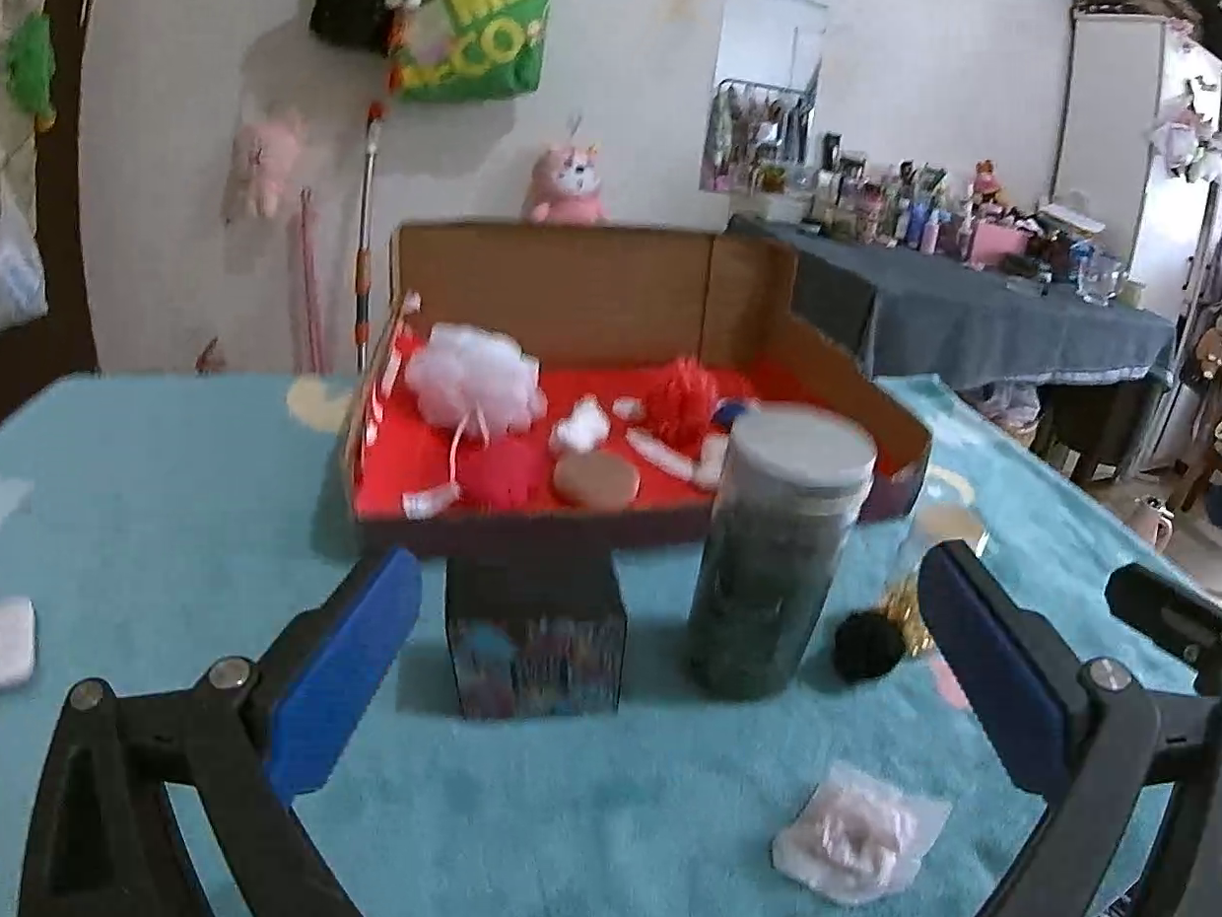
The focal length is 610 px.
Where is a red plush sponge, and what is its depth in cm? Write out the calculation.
Position in the image: (679, 402)
Edges: (658, 439), (706, 370)
Size in pixels = sqrt((706 - 658)^2 + (439 - 370)^2) = 84 px
Physical size ≈ 6.3 cm
Depth = focal length * physical size / size in pixels = 610 * 6.3 / 84 = 45.8 cm
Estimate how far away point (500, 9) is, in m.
1.03
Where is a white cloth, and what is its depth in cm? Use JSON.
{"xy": [860, 838], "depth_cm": 17.0}
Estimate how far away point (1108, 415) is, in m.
1.41
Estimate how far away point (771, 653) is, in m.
0.23
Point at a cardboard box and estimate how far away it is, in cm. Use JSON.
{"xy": [586, 296], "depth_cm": 53.4}
